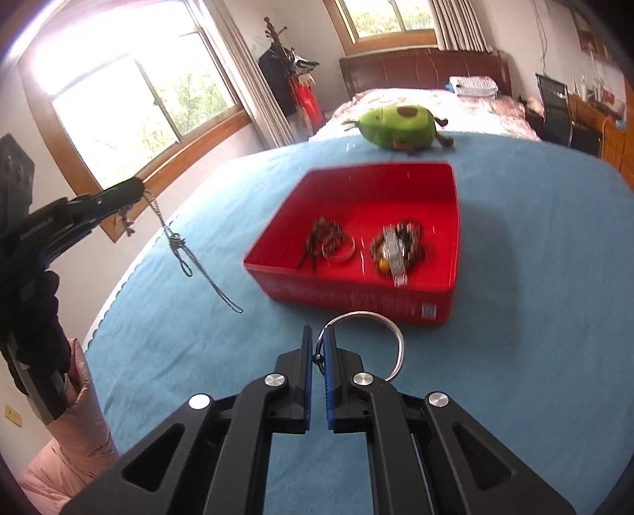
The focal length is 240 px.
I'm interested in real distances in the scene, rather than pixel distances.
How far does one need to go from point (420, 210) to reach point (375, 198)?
8.7cm

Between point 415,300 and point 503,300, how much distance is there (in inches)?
4.68

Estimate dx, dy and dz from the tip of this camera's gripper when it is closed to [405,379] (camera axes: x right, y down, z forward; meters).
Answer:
(0.086, 0.070, 0.081)

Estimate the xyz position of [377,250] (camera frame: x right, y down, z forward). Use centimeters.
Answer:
(8.2, -2.7, 32.3)

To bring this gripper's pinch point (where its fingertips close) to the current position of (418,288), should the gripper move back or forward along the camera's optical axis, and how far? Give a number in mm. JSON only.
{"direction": "forward", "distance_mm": 69}

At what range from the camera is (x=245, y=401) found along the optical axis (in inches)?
2.59

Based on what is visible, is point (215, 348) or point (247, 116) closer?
point (215, 348)

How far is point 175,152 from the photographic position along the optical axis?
134.5 cm

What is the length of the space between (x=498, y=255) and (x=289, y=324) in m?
0.288

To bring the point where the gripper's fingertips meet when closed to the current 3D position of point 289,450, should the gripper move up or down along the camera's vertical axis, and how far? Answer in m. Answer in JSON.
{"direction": "down", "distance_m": 0.147}

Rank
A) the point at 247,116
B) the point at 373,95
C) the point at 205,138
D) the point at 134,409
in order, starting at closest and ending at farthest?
1. the point at 134,409
2. the point at 205,138
3. the point at 247,116
4. the point at 373,95

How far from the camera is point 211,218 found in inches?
23.60

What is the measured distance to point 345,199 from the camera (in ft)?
1.418

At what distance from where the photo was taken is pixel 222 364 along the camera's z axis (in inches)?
11.50

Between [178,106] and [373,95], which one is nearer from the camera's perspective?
[178,106]

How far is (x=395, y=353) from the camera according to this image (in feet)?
0.758

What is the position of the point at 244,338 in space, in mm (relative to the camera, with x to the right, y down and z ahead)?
(-98, 92, 308)

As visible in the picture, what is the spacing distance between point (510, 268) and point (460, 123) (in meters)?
1.595

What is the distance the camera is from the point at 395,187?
0.376 meters

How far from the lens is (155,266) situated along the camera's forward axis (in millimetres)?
553

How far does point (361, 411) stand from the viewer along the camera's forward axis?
2.67 inches

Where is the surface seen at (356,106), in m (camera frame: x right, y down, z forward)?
(0.370, -1.556, 1.918)

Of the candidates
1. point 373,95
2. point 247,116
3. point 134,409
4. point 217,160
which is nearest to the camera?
point 134,409

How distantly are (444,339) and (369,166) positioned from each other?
28.6cm

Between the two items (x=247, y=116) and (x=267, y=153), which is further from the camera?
(x=247, y=116)

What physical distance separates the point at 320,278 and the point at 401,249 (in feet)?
0.382

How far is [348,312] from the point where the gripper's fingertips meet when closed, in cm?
15.5
